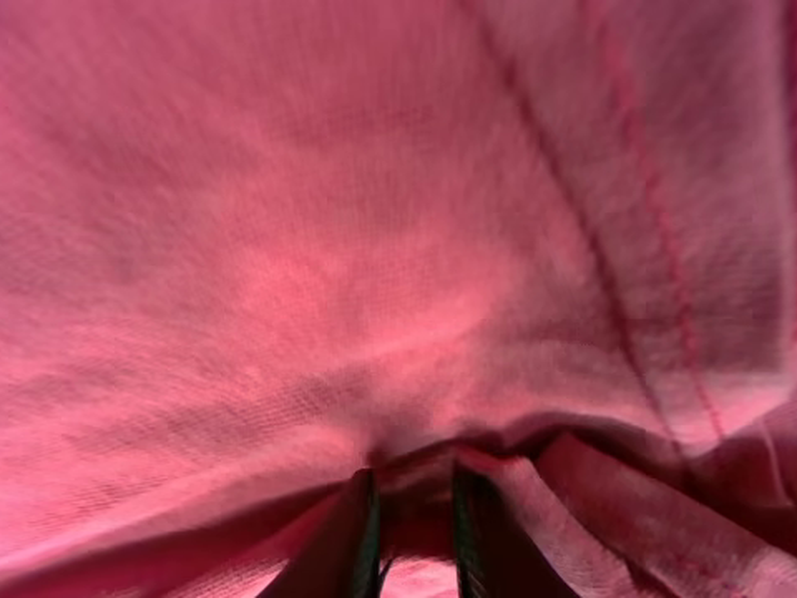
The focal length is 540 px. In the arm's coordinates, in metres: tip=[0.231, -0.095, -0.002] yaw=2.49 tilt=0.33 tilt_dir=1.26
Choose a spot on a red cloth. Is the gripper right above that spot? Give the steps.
Red cloth: pixel (324, 238)
Spot straight below the gripper: (425, 478)
Offset right in the image ≈ -0.011 m
Offset up in the image ≈ 0.052 m
Image right, in the arm's axes = (cos(yaw), sin(yaw)) = (cos(2.49), sin(2.49)) = (-0.795, 0.606)
Image up, in the arm's axes = (-sin(yaw), cos(yaw)) = (-0.606, -0.795)
Move = offset right × image right + offset up × image up = -0.011 × (-0.795, 0.606) + 0.052 × (-0.606, -0.795) = (-0.023, -0.048) m
Target = tip + move = (0.231, -0.095) + (-0.023, -0.048) = (0.208, -0.143) m
Distance to move = √((-0.023)² + (-0.048)²) = 0.053 m
Lined up (within 0.02 m)? 0.053 ≥ 0.02, so no
